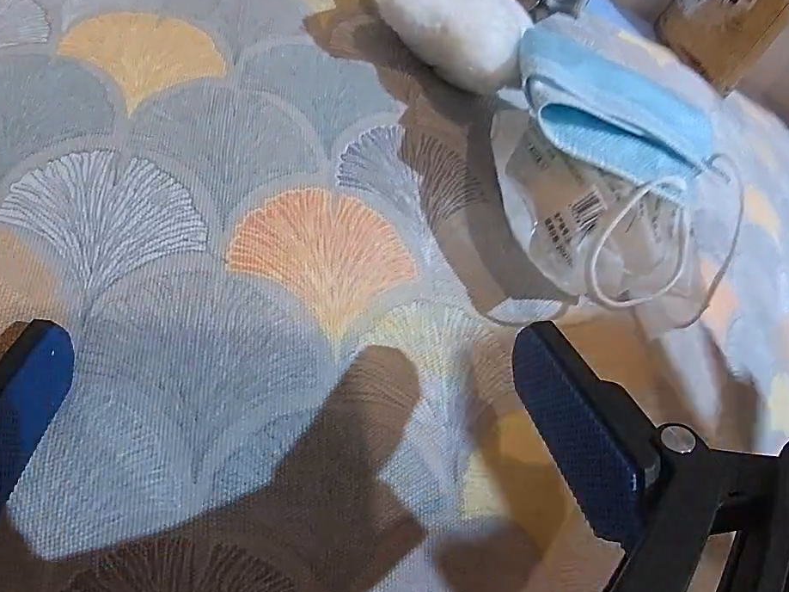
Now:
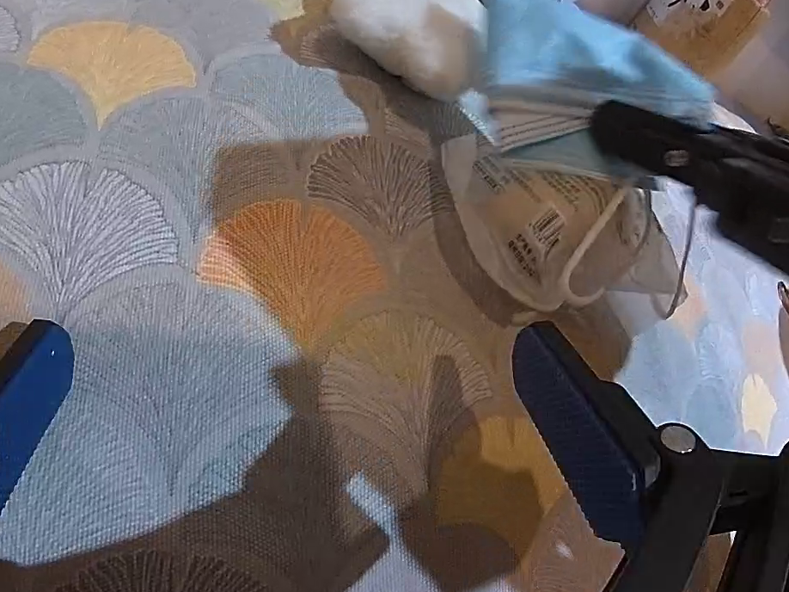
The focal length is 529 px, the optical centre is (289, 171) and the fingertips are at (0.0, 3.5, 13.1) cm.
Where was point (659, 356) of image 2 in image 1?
[688, 351]
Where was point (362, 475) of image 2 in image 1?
[388, 466]
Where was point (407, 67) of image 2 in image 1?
[440, 56]
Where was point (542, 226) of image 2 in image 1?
[581, 209]
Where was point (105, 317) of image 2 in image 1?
[132, 304]
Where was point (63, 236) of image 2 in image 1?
[92, 223]
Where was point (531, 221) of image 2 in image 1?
[571, 202]
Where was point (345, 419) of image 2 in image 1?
[373, 409]
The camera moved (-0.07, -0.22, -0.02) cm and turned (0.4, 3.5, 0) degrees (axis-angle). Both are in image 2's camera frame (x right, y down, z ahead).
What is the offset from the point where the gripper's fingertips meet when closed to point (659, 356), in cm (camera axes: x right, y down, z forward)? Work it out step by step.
Match in image 1: (688, 351)
Lens distortion: too large to triangulate
Estimated depth ≈ 17.0 cm
Right of the camera ≈ 15.4 cm
Down from the camera ≈ 7.7 cm
From the fingertips = (right, down, depth) - fingertips = (15.4, 7.7, 17.0) - (0.0, 3.5, 13.1) = (15.4, 4.2, 3.9) cm
Would the fingertips close on that exact spot? no
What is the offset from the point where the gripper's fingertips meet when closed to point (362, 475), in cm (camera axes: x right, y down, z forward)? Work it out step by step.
Match in image 1: (388, 466)
Lens distortion: too large to triangulate
Estimated depth ≈ 11.4 cm
Right of the camera ≈ 1.8 cm
Down from the camera ≈ 7.5 cm
From the fingertips = (right, down, depth) - fingertips = (1.8, 7.5, 11.4) - (0.0, 3.5, 13.1) = (1.8, 4.0, -1.7) cm
Would the fingertips close on that exact spot? no
